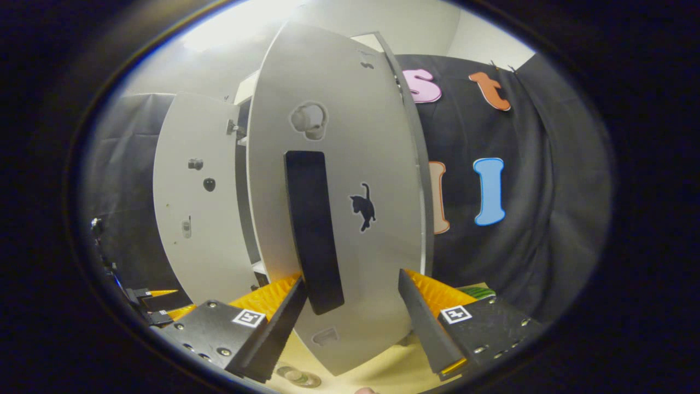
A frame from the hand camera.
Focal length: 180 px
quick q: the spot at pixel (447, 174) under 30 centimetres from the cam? no
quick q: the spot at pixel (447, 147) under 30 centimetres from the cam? no
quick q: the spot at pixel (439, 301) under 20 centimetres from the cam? yes
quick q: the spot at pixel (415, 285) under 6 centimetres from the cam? no
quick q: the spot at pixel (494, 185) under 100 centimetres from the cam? yes
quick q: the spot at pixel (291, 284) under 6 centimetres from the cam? no
